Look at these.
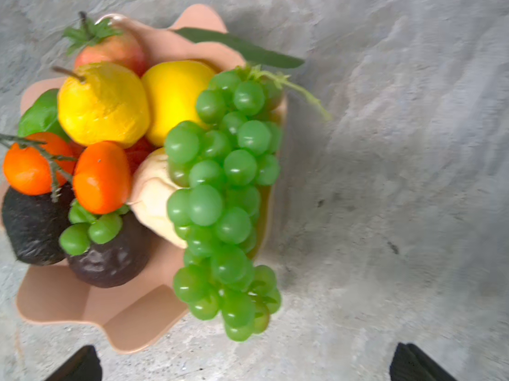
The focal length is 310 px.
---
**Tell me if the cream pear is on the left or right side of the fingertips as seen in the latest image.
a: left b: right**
a: left

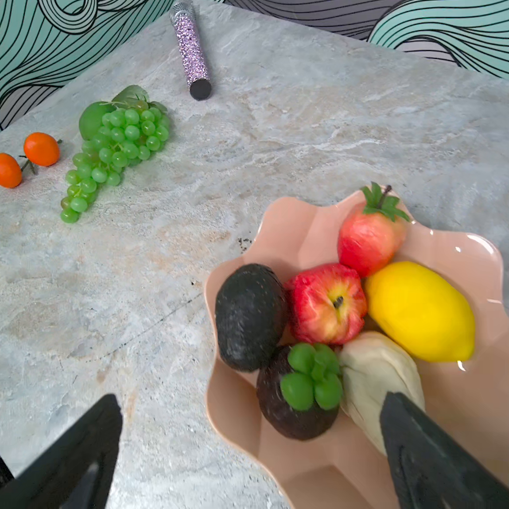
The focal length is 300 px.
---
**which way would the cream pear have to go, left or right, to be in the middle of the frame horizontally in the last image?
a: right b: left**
b: left

